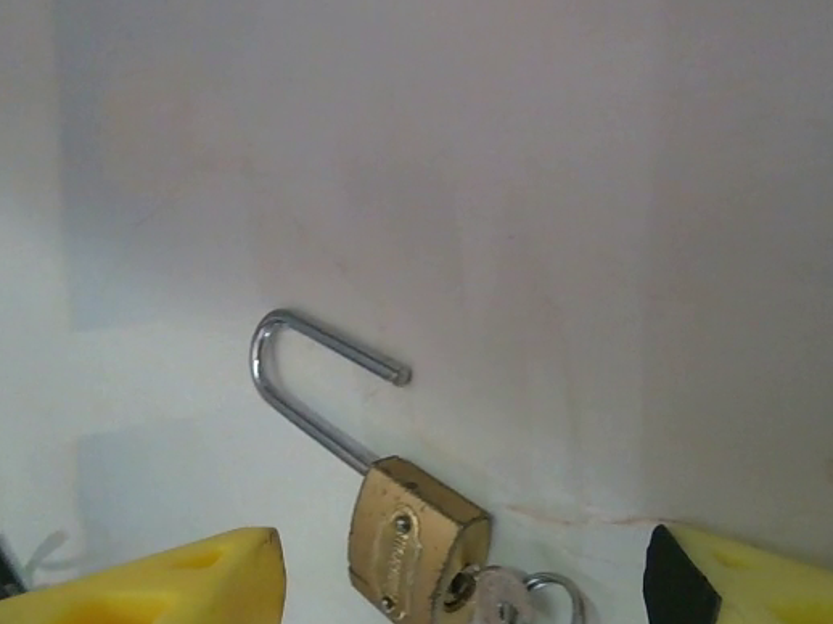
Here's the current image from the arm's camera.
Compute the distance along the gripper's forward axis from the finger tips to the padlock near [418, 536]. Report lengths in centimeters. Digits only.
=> 1.9
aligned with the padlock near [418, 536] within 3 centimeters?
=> Yes
